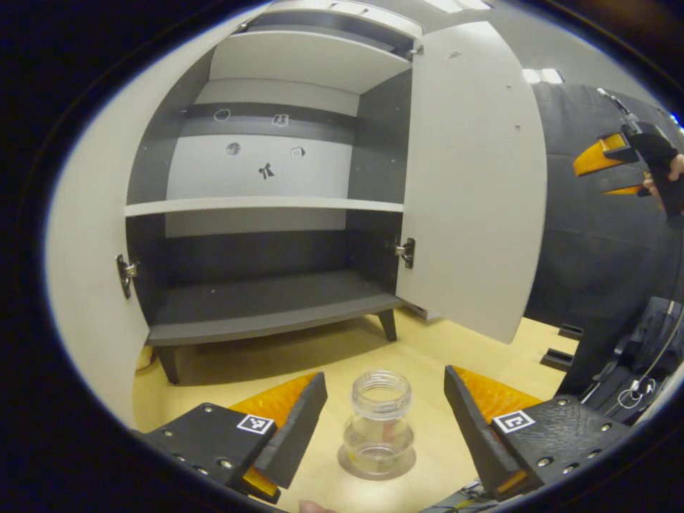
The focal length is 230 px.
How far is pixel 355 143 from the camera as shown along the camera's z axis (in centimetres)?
59.1

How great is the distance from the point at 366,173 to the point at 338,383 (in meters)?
0.55

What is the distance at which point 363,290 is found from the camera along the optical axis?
465 millimetres

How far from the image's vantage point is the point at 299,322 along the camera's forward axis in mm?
337

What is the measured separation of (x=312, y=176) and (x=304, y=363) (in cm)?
51.8

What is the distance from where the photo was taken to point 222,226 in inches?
19.67

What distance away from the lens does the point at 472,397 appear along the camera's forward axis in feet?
0.27

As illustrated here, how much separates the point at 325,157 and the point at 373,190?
0.641 feet

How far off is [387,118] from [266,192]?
1.206 ft

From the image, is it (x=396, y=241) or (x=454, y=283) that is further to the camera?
(x=396, y=241)

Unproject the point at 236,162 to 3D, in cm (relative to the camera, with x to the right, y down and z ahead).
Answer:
(-28.0, -26.4, 48.4)

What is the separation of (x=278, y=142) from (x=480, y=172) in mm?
497

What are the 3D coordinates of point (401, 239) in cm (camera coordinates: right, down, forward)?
(11.3, -3.7, 41.7)

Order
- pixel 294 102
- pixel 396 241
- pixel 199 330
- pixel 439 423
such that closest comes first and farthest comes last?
1. pixel 439 423
2. pixel 199 330
3. pixel 396 241
4. pixel 294 102

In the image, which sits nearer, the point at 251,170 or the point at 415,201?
the point at 415,201

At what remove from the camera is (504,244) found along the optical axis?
23.0 cm

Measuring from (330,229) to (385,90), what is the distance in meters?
0.48

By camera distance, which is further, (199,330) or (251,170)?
(251,170)

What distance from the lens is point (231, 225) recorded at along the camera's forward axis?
509 millimetres

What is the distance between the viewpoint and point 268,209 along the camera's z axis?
1.769 feet

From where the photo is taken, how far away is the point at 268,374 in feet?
1.15

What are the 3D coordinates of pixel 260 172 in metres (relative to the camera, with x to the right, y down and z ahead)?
(-0.219, -0.240, 0.520)

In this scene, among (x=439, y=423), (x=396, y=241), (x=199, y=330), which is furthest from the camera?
(x=396, y=241)
